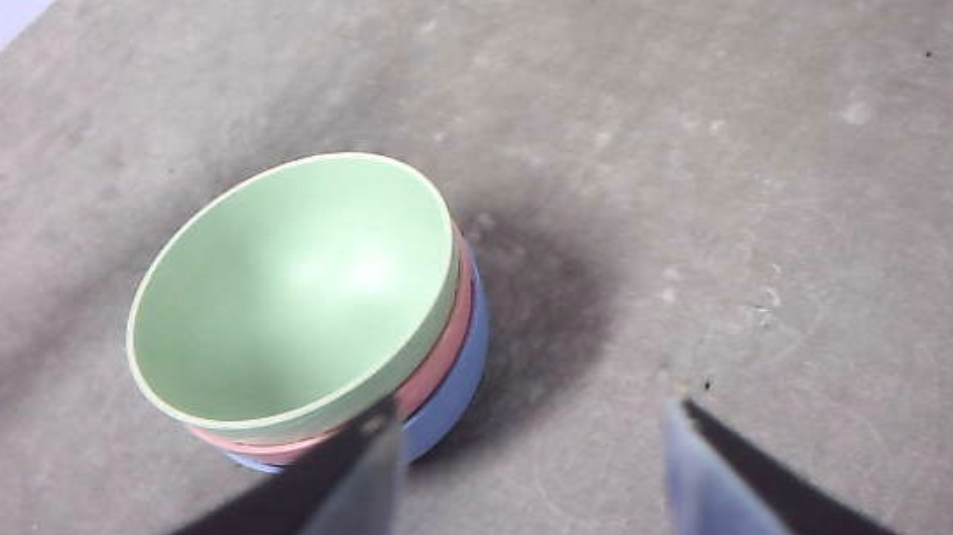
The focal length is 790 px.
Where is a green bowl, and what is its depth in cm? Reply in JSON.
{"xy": [301, 294], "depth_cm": 40.6}
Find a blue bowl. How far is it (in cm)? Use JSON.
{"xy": [453, 396], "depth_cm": 34.8}
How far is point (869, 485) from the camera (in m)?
0.325
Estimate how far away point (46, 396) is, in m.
0.458
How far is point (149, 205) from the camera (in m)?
0.532
